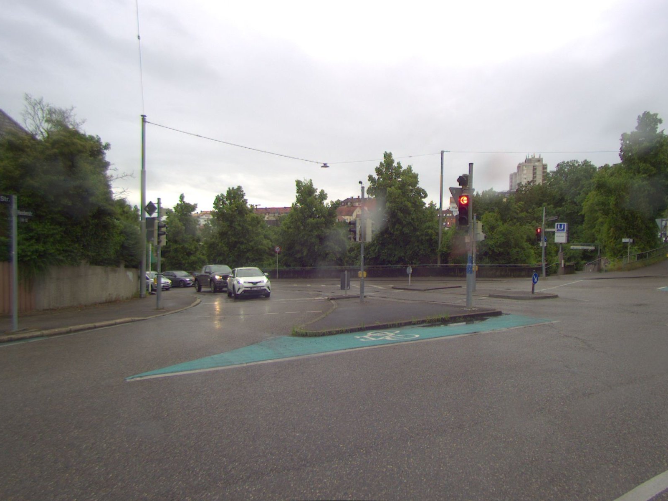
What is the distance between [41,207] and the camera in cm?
1317

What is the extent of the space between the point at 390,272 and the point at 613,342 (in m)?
26.7

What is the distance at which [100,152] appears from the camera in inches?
660

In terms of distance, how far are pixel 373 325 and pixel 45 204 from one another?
36.9ft

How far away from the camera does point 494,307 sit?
36.8ft

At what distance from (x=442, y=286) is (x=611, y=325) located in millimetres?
10937

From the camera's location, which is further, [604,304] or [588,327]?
[604,304]

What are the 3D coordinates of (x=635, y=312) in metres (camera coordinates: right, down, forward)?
(7.70, 1.52, 10.36)

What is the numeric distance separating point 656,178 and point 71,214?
38.7 metres

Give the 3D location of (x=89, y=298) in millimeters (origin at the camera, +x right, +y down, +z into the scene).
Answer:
(-9488, 1797, 16113)

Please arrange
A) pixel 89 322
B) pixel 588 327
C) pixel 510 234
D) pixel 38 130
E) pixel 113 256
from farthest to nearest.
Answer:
1. pixel 510 234
2. pixel 113 256
3. pixel 38 130
4. pixel 89 322
5. pixel 588 327

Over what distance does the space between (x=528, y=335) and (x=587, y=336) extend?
1070mm

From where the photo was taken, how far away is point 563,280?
2123 centimetres

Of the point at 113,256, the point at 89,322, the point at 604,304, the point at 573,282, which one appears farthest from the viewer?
the point at 573,282

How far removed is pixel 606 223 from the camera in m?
32.3

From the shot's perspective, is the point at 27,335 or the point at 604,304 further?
the point at 604,304

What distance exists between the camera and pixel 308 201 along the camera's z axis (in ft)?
130

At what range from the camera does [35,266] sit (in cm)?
1352

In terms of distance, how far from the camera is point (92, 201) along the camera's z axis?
1477 centimetres

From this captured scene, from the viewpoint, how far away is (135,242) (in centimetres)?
1939

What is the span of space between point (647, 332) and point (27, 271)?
55.3 feet

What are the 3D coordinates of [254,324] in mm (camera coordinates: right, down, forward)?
(-1937, 1725, 10036)

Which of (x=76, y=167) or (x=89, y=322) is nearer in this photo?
(x=89, y=322)
